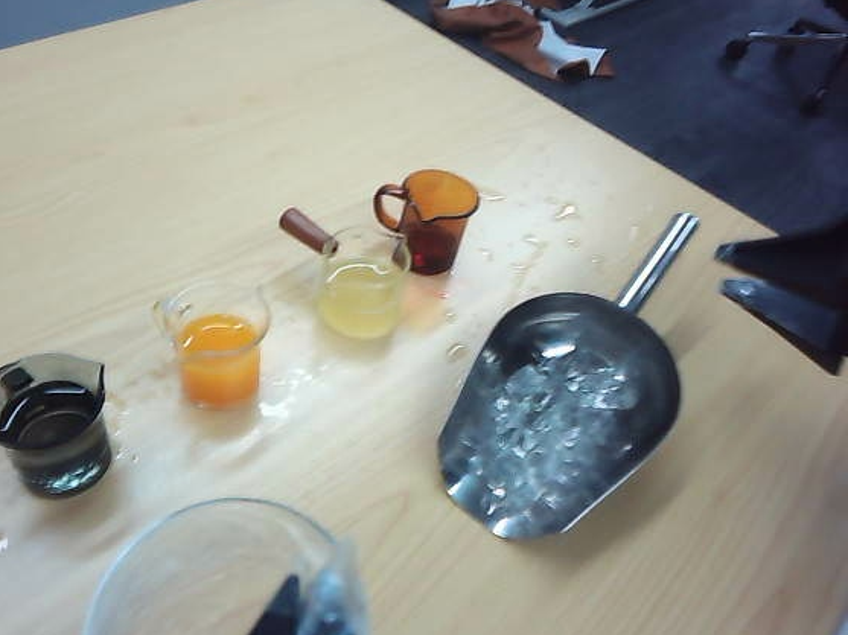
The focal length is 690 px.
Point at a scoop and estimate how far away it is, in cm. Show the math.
Location: (568, 398)
Endpoints: (521, 305), (658, 442)
Span in pixels = sqrt((658 - 521)**2 + (442 - 305)**2) = 194 px
True span ~ 11.9 cm
Depth = focal length * true span / span in pixels = 690 * 11.9 / 194 = 42.3 cm
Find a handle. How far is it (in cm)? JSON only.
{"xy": [294, 223], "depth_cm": 49.2}
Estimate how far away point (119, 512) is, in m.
0.379
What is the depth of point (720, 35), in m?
2.592
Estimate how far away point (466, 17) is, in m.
2.388
